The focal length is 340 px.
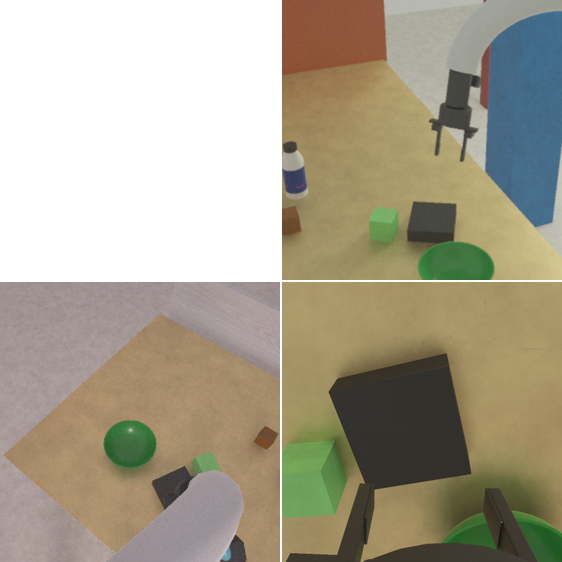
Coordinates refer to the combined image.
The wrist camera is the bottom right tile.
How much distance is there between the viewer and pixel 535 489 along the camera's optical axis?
1.087 feet

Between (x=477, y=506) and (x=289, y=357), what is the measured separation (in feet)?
0.743

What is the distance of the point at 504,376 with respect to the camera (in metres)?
0.277

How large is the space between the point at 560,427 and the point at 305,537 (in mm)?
290

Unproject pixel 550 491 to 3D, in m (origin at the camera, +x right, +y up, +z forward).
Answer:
(0.122, -0.066, 0.332)

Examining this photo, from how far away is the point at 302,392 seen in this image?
29.0 centimetres

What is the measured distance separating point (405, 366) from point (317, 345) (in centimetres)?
7.3

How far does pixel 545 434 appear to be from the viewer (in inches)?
11.90

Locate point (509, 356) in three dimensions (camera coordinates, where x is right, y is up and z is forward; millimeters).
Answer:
(68, 51, 269)

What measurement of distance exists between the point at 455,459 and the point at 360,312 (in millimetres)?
139

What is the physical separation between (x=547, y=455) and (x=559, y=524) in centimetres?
8.8

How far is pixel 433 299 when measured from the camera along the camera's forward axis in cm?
25.0

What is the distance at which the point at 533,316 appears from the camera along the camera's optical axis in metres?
0.254

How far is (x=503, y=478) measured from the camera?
0.326m

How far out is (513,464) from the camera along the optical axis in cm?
31.9

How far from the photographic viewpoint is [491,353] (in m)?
0.268

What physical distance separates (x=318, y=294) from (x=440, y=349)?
0.329ft

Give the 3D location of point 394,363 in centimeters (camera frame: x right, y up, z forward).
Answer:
(-2.2, 4.7, 27.5)
